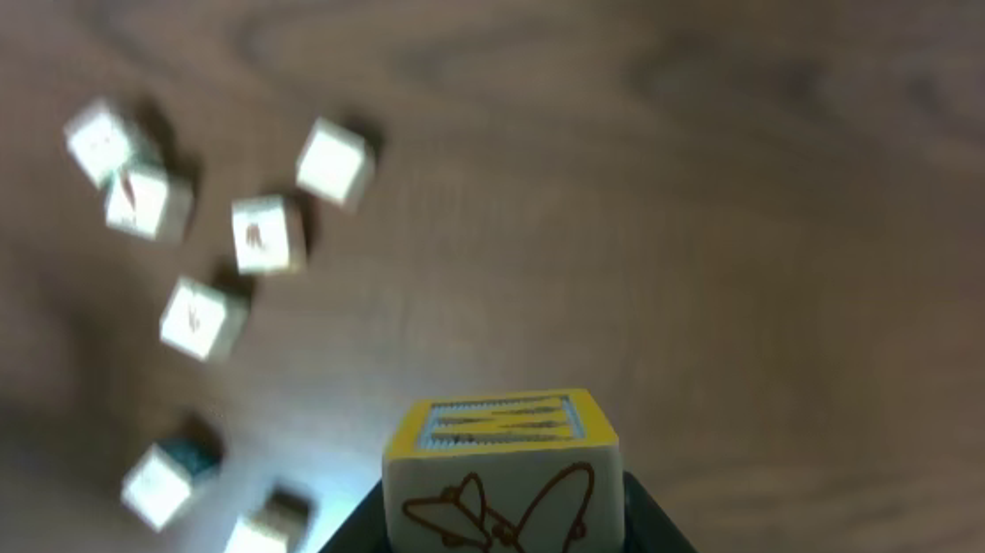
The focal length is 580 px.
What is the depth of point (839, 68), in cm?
33.7
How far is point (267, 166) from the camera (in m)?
0.34
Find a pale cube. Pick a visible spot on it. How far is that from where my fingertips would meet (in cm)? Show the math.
Where the fingertips would meet: at (499, 526), depth ~ 9.5 cm
Pale cube: at (264, 218), depth ~ 31.3 cm
Ahead = object depth - fingertip depth = 31.3 - 9.5 = 21.8 cm
Right of the fingertips ~ -12.9 cm
Down from the fingertips ~ -8.8 cm
Straight-line distance = sqrt(ahead**2 + right**2 + down**2) = sqrt(21.8**2 + (-12.9)**2 + (-8.8)**2) = 26.8 cm
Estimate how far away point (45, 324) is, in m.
0.34
